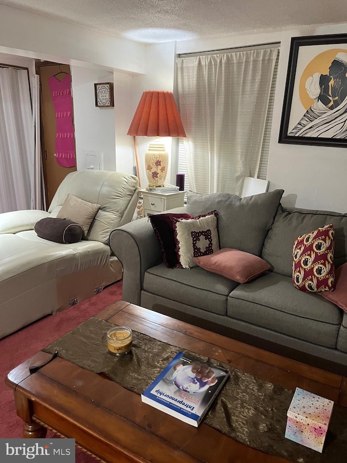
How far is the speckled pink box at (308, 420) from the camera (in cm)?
113.0
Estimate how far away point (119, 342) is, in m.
1.51
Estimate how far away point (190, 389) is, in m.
1.31
